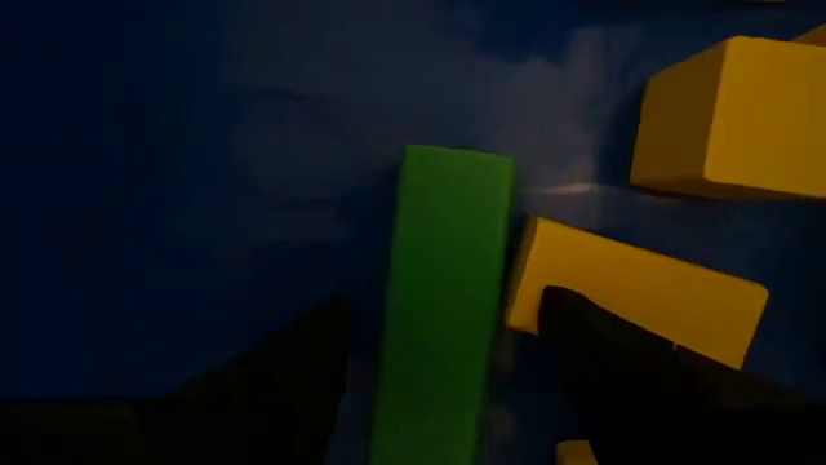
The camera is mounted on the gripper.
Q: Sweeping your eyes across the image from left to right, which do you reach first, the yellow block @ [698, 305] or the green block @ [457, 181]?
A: The green block
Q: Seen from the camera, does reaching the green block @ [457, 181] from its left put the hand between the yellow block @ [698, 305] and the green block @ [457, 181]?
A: No
